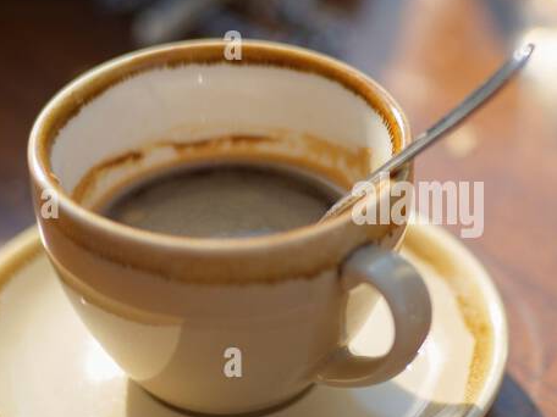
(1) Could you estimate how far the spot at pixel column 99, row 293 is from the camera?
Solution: About 61.8 centimetres.
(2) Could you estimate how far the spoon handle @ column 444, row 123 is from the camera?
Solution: About 64.3 centimetres.
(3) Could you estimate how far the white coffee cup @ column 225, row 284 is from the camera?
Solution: About 60.3 centimetres.
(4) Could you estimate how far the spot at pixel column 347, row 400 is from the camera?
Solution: About 66.2 centimetres.
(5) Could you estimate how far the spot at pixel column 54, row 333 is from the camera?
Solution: About 68.0 centimetres.
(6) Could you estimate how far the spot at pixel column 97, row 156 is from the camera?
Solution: About 65.8 centimetres.
